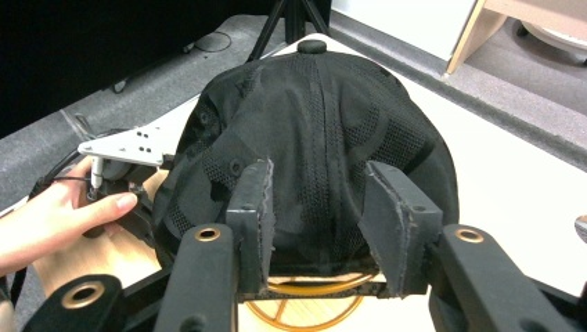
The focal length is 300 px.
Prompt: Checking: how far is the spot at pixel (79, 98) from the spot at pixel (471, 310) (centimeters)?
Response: 165.7 cm

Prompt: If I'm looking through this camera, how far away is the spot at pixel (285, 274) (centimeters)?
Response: 13.8 cm

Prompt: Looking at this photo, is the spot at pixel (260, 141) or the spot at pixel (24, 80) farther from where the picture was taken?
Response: the spot at pixel (24, 80)

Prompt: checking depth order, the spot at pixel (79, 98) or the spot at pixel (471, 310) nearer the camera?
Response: the spot at pixel (471, 310)

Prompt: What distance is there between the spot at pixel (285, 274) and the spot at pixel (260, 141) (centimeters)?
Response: 6.2 cm

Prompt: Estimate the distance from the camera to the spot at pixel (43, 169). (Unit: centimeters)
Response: 120.3 cm

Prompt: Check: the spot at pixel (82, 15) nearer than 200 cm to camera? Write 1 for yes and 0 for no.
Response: 1

